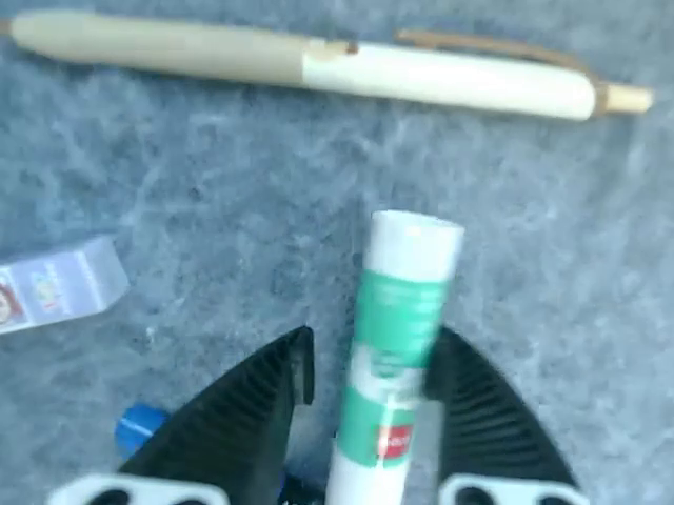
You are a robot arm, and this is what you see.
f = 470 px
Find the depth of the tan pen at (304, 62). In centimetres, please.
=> Around 10.6 cm.
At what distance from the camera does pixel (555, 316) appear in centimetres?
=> Around 12.5 cm.
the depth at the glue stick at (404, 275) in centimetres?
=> Around 10.3 cm.
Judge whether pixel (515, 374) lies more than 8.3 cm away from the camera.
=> Yes.
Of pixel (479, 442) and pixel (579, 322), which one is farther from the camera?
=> Pixel (579, 322).
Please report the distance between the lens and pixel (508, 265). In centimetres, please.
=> Around 12.2 cm.
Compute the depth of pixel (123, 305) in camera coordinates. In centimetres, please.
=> Around 12.6 cm.
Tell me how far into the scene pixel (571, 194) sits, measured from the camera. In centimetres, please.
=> Around 11.9 cm.
